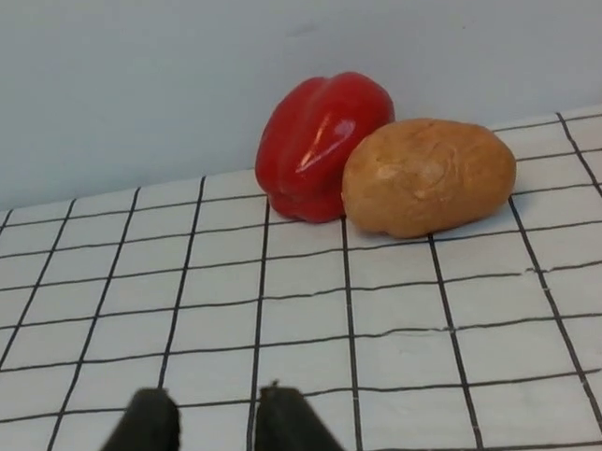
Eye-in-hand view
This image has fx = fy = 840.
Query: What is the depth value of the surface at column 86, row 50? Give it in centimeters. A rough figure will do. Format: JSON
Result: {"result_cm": 53}
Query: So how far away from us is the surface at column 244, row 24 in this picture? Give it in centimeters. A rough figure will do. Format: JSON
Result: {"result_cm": 53}
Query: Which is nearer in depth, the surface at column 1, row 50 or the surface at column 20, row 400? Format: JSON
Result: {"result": "surface at column 20, row 400"}
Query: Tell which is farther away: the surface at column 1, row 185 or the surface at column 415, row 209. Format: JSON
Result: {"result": "surface at column 1, row 185"}
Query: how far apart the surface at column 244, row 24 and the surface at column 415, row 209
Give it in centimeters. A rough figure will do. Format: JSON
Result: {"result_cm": 17}
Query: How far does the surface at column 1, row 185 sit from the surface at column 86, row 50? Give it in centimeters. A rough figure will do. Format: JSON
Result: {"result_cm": 13}
